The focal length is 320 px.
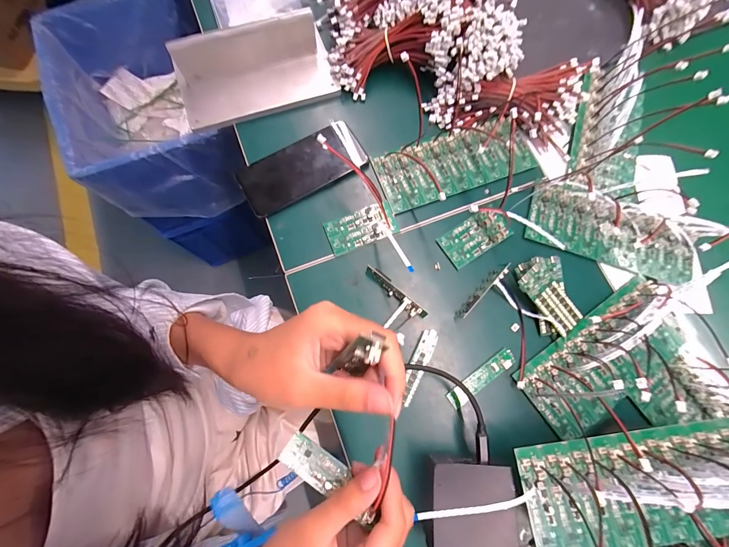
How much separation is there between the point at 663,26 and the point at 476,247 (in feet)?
1.384

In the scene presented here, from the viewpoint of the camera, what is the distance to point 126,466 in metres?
0.249

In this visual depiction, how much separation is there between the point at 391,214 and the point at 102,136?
2.149 ft

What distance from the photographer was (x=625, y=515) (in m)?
0.261

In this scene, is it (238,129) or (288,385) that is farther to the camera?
(238,129)

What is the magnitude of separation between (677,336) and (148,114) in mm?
1033

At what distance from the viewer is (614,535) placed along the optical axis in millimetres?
255

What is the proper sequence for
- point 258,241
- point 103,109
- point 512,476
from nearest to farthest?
point 512,476 → point 103,109 → point 258,241

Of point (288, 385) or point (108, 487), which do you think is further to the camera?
point (108, 487)

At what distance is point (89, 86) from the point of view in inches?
27.28

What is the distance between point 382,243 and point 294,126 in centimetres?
20.7

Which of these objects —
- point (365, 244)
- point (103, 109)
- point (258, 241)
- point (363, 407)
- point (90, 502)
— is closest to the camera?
point (363, 407)

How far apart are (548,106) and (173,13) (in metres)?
0.771

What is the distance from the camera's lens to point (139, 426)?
0.269 m

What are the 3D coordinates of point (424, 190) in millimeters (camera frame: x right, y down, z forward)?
(74, -102, 389)

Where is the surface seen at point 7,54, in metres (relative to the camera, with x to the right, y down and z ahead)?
(-1.021, -0.627, 0.908)

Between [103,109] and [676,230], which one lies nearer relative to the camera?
[676,230]

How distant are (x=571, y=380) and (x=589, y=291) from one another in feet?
0.343

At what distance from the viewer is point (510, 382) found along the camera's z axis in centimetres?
34.3

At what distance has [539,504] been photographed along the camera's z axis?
262 millimetres

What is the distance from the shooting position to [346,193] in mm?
394

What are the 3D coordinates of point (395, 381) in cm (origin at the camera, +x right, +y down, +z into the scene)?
(1.7, 5.9, 17.5)

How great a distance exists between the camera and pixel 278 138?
0.438 meters
